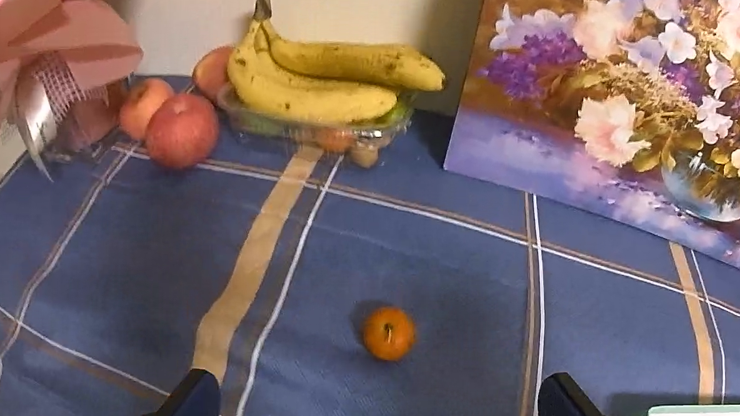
Which is the smaller physical object here, the small orange seen at 388,331 or the red apple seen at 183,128? Return JSON.
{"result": "small orange"}

camera frame: the location of the flower painting seen at 666,78 relative to the red apple seen at 183,128, as left/right, up/down, forward/back distances? I need it in m. Use signs: + is right and down and forward. Return JSON.
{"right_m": 0.445, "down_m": -0.046, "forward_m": -0.060}

Pick the small orange seen at 388,331 as your reference: is the red apple to the left or to the right in the frame? Return JSON.
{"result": "left"}

Toward the small orange seen at 388,331 in the image: is the flower painting moved up or down? Return JSON.
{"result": "down"}

